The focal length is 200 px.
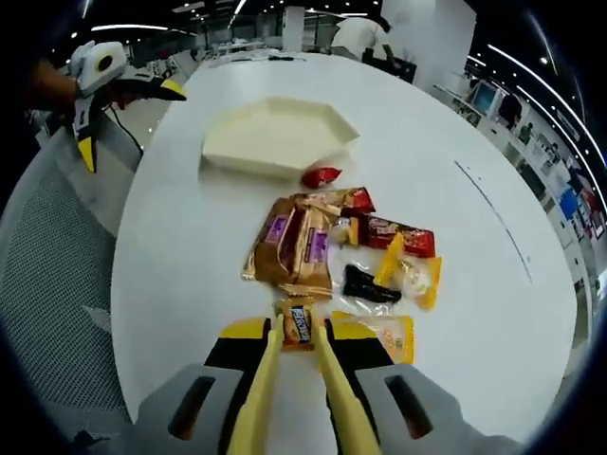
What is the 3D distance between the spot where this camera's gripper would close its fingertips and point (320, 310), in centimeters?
1.9

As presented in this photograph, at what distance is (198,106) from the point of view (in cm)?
36.3

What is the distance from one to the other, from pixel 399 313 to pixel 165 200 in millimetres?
272

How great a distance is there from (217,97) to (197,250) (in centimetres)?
44.3

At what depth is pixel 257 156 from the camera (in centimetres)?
23.9

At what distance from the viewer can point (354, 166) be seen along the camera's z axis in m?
0.25

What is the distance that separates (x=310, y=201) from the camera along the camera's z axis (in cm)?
17.4

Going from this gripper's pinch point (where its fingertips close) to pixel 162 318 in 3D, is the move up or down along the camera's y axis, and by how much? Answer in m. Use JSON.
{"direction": "down", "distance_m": 0.018}

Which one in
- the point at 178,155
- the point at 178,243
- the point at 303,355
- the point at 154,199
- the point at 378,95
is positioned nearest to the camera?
the point at 303,355

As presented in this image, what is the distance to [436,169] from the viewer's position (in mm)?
275

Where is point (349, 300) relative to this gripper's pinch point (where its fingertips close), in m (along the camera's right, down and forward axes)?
(0.029, 0.000, 0.023)

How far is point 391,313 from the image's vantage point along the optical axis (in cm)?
14.5

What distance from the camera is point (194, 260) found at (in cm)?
16.2

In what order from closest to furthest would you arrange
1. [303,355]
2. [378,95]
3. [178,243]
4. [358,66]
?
[303,355] < [178,243] < [378,95] < [358,66]

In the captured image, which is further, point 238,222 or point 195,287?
point 238,222

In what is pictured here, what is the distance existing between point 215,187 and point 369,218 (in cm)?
17.0

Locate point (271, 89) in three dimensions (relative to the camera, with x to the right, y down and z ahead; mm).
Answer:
(-72, -372, 426)

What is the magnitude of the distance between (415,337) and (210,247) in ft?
0.65

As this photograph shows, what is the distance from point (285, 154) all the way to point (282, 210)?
10.8 centimetres

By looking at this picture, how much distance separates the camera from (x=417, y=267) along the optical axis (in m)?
0.15

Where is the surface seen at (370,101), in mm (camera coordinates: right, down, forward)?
(188, -345, 428)

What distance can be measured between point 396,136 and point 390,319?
328mm

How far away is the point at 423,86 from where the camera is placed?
1.72 metres

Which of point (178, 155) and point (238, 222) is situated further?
point (178, 155)

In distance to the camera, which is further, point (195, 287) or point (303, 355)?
point (195, 287)

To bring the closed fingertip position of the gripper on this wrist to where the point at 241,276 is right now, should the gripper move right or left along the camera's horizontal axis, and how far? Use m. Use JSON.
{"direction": "left", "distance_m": 0.059}

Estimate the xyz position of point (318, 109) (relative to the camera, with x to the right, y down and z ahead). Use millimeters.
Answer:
(32, -209, 297)
